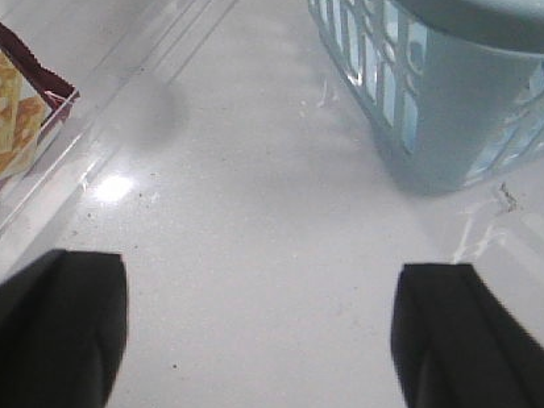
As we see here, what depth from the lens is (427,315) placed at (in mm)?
98

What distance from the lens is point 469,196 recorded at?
1.178 feet

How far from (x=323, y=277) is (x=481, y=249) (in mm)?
85

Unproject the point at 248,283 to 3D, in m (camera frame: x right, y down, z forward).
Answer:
(-0.013, 0.042, 0.345)

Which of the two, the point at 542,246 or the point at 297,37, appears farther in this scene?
the point at 297,37

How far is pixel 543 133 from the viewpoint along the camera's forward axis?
12.66 inches

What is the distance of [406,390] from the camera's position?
108 millimetres

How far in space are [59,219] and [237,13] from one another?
0.18 metres

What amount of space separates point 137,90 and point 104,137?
0.126ft

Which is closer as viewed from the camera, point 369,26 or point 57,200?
point 369,26

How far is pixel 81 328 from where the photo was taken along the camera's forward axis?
0.311 feet

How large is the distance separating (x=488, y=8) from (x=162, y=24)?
287 millimetres

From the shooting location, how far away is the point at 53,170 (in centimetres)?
38.2

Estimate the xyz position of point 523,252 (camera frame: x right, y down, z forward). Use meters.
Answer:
(0.132, 0.025, 0.344)

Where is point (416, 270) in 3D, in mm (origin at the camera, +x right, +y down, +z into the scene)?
(24, 11, 111)

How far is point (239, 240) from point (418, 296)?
0.843 feet

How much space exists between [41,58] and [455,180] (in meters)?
0.27

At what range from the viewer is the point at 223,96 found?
39.9 centimetres

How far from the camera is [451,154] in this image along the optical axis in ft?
1.02

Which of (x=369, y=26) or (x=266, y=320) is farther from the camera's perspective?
(x=266, y=320)

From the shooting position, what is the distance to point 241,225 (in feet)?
1.18

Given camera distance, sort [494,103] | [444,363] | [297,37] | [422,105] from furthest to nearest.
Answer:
[297,37] > [422,105] > [494,103] > [444,363]

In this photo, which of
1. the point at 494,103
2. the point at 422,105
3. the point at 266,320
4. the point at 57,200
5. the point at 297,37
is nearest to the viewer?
the point at 494,103
